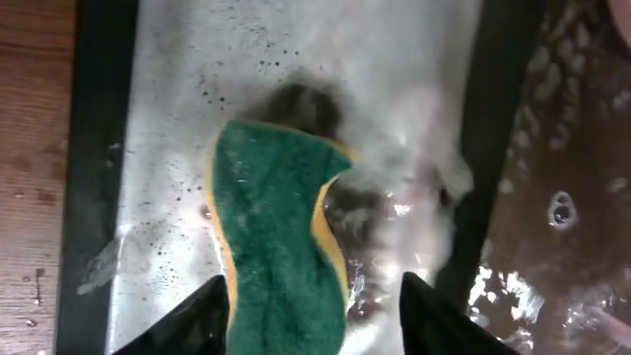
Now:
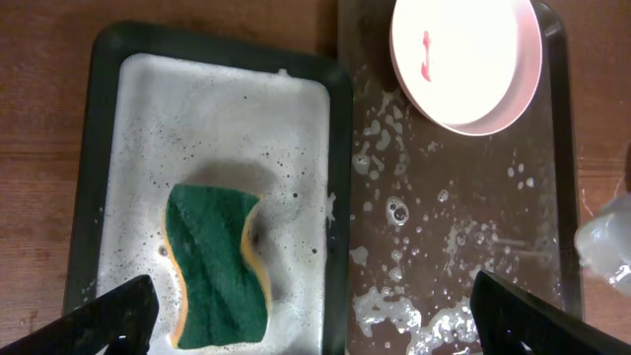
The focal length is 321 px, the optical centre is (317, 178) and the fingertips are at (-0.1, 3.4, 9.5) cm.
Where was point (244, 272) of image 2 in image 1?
[320, 267]
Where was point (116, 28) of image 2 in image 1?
out of view
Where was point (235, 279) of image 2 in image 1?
[306, 275]
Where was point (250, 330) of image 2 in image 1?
[320, 344]
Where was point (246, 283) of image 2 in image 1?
[322, 283]
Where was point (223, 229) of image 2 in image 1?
[296, 201]
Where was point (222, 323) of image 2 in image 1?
[282, 329]
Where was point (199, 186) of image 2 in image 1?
[266, 127]
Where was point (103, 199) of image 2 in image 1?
[120, 130]
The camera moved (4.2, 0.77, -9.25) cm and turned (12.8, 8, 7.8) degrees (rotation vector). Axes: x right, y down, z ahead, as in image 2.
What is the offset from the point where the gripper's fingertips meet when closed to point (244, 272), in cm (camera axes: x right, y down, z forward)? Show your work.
Match in image 1: (320, 267)
Lens distortion: small
Corrected for the turn = (320, 267) rotated by (-12.8, -8, -7.8) degrees = (292, 353)
Parallax in y = 353 - 272 = 81 px
Pixels from centre = 353 - 178 = 175 px
Depth = (focal length × move down - pixels from centre × move ahead) / parallax = (321 × 0.77 - 175 × (-9.25)) / 81 = (247.17 - (-1618.75)) / 81 = 1865.92 / 81 = 23.0 cm
Right of the camera = (x - centre x) × depth / focal length = (244 - 317) × 23.0 / 321 = -5.2 cm
Down from the camera = (y - centre y) × depth / focal length = (272 - 178) × 23.0 / 321 = 6.7 cm
From the fingertips = (right, down, depth) - fingertips = (-5.2, 6.7, 23.0) - (-0.1, 3.4, 9.5) = (-5.1, 3.3, 13.5) cm
Between the fingers? no
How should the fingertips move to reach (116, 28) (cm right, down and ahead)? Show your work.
Match in image 1: out of view, so can't triangulate
Depth ≈ 22.5 cm
Right of the camera ≈ -14.2 cm
Down from the camera ≈ -10.7 cm
From the fingertips = (right, down, depth) - fingertips = (-14.2, -10.7, 22.5) - (-0.1, 3.4, 9.5) = (-14.1, -14.1, 13.0) cm
Between the fingers? no
